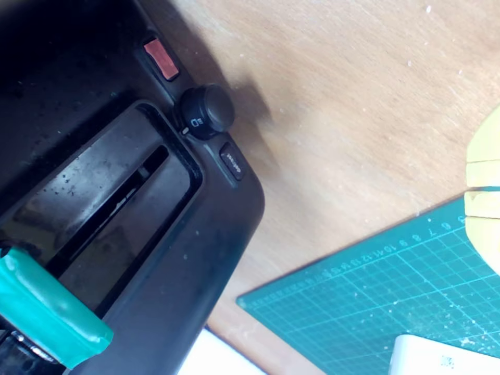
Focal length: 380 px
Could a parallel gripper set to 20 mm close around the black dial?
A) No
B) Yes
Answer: A
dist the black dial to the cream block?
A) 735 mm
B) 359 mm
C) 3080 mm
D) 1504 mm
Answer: B
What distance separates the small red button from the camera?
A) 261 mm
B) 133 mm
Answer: A
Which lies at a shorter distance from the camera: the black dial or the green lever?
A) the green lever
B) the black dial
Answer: A
